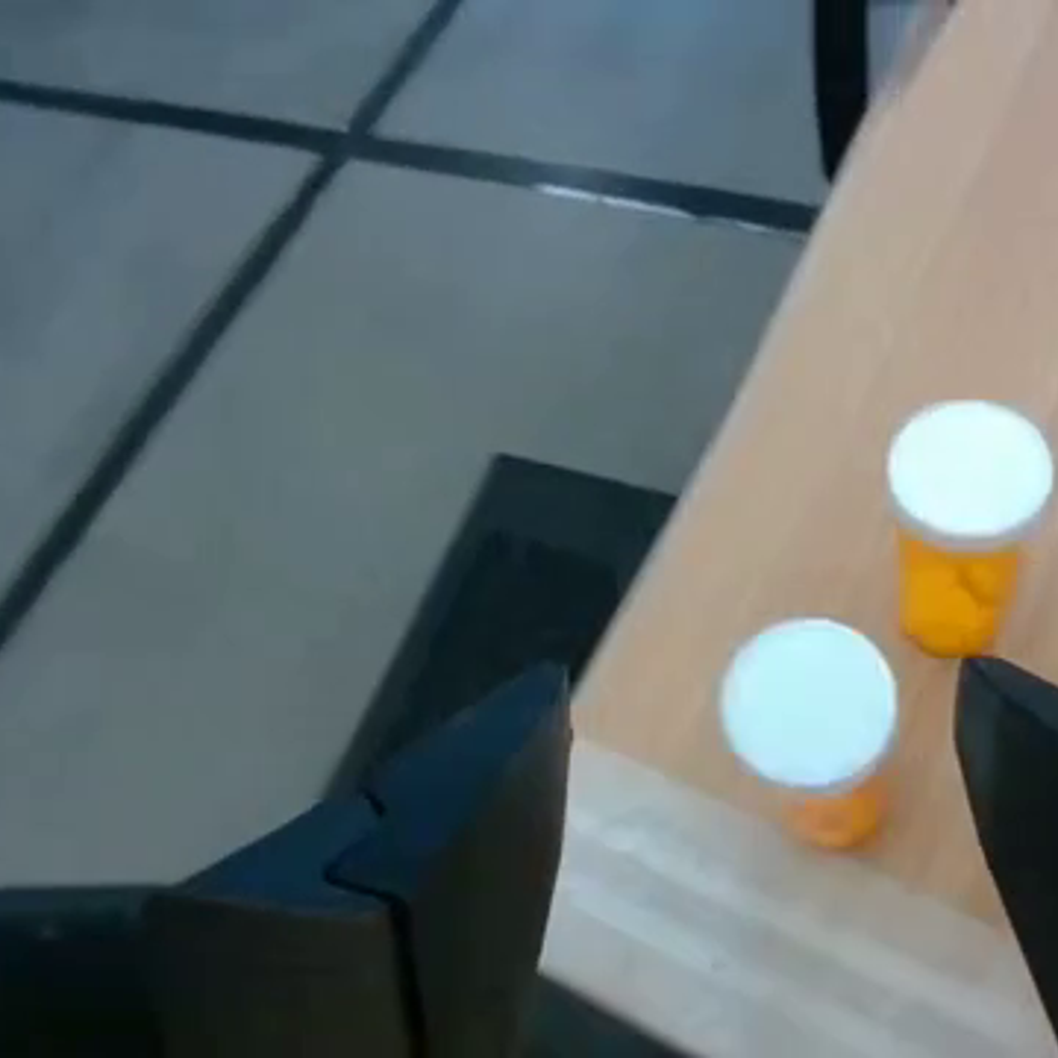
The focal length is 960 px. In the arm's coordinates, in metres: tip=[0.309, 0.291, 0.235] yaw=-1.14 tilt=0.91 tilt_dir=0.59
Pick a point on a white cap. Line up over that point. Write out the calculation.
White cap: at (812, 692)
Where the gripper would land: (792, 785)
Gap right in the image: about 0.004 m
Gap up in the image: about 0.014 m
Image right, in the arm's axes = (cos(yaw), sin(yaw)) = (cos(-1.14), sin(-1.14)) = (0.418, -0.909)
Image up, in the arm's axes = (-sin(yaw), cos(yaw)) = (0.909, 0.418)
Move = gap right * image right + gap up * image up = 0.004 * (0.418, -0.909) + 0.014 * (0.909, 0.418) = (0.014, 0.002) m
Goal = tip + move = (0.309, 0.291) + (0.014, 0.002) = (0.323, 0.293) m
Distance to move = sqrt(0.014^2 + 0.002^2) = 0.014 m
Lined up to begin with (within 0.02 m)? 0.014 < 0.02, so yes
